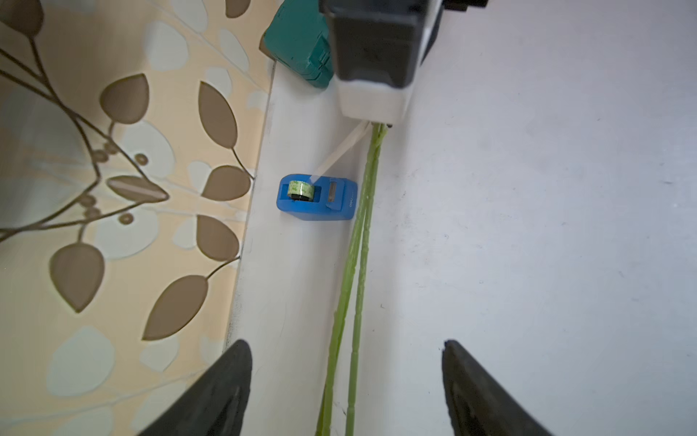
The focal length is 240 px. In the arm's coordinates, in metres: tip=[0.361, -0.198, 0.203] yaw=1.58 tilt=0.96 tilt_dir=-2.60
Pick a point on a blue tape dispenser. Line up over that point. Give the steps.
Blue tape dispenser: pixel (325, 200)
Spot straight below the gripper: (461, 322)
Offset right in the image ≈ -0.143 m
Offset up in the image ≈ 0.142 m
Image right, in the arm's axes = (cos(yaw), sin(yaw)) = (cos(1.58), sin(1.58)) = (-0.009, 1.000)
Image up, in the arm's axes = (-sin(yaw), cos(yaw)) = (-1.000, -0.009)
Move = offset right × image right + offset up × image up = -0.143 × (-0.009, 1.000) + 0.142 × (-1.000, -0.009) = (-0.141, -0.144) m
Goal = tip + move = (0.361, -0.198) + (-0.141, -0.144) = (0.220, -0.342) m
Distance to move = √((-0.141)² + (-0.144)²) = 0.202 m
Lined up before moving (within 0.02 m)? 0.202 ≥ 0.02, so no
